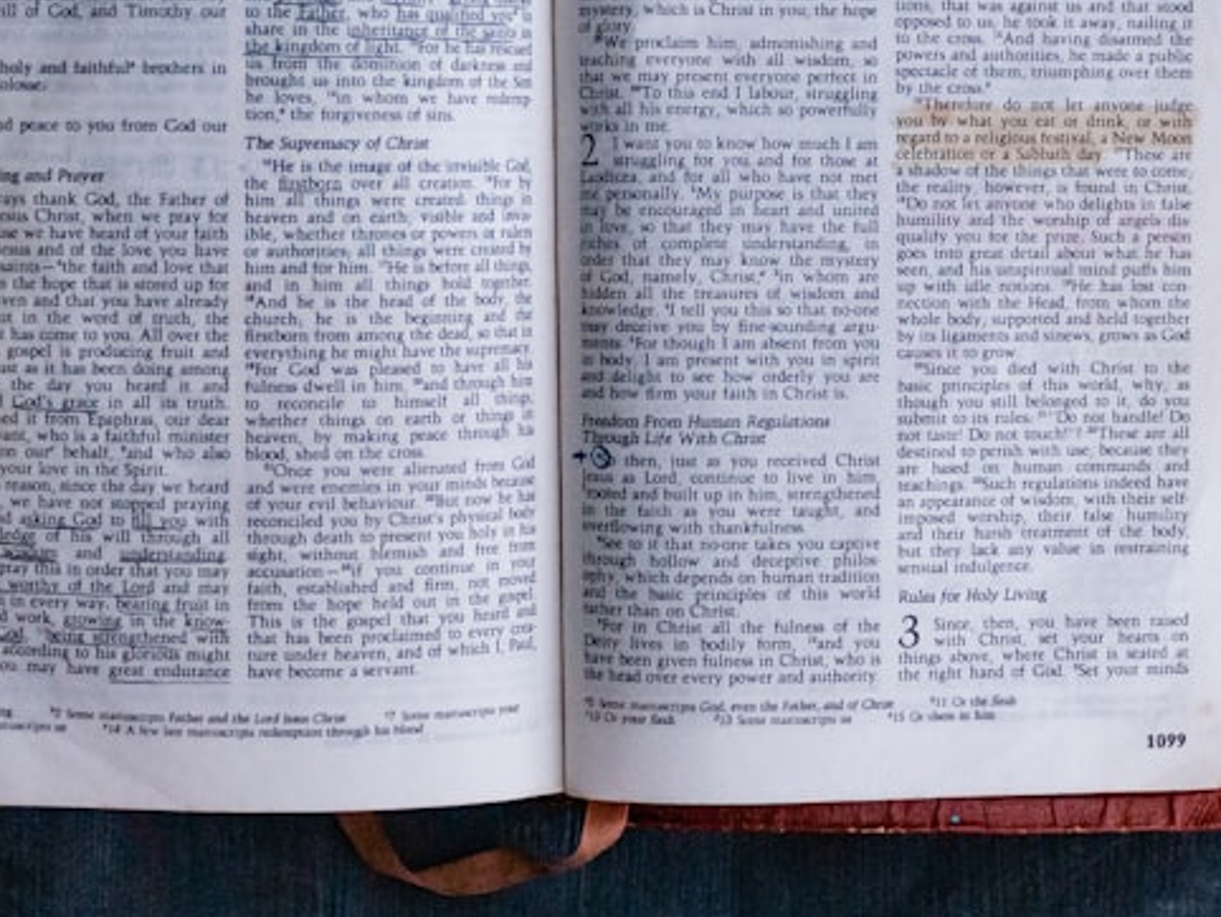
Using depth, how far is the open book at (x=548, y=246) from the leather ribbon bookmark at (x=482, y=862), in cm? Answer in JSON.
=> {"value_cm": 12.1}
Determine whether the leather ribbon bookmark at (x=482, y=862) is narrower than 1.9 cm. Answer in JSON.
=> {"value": true}
how far between the right page at (x=918, y=249) and the book page at (x=206, y=252)
[cm] Answer in JSON.
=> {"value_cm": 13.4}
